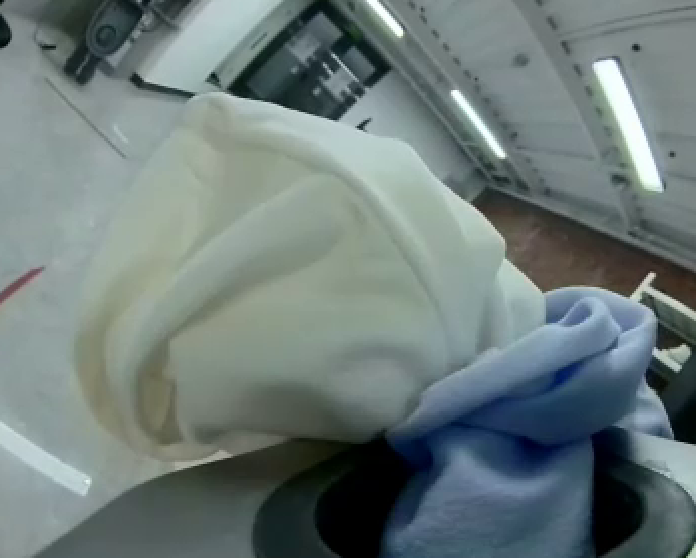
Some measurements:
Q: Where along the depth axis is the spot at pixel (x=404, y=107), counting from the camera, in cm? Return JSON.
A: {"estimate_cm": 469.7}
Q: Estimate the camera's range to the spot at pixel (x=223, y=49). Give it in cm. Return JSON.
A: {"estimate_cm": 364.6}
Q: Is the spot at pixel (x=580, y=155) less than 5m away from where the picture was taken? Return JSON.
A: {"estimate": true}
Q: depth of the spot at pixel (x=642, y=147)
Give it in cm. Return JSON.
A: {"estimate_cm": 136.5}
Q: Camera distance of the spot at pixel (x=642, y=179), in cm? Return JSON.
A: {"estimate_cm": 157.1}
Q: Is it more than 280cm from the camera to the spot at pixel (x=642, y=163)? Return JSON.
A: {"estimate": false}
